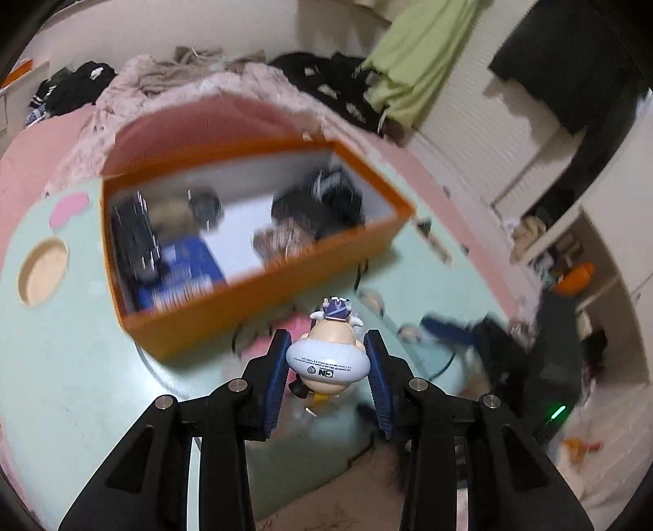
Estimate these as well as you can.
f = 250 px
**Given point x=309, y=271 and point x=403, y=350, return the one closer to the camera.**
point x=309, y=271

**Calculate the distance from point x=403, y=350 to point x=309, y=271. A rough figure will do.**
about 4 inches

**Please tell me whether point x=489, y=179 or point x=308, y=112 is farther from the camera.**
point x=489, y=179

